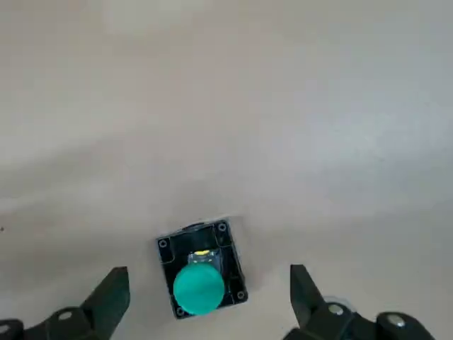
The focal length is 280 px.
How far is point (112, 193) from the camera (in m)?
0.292
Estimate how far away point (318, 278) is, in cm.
27.6
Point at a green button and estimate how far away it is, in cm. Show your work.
Pixel: (199, 286)
Endpoints: (173, 289), (224, 289)
Apparent size = 224 − 173 = 51 px
Physical size ≈ 4.1 cm
Depth = focal length × physical size / apparent size = 280 × 4.1 / 51 = 22.5 cm
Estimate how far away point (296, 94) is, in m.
0.292
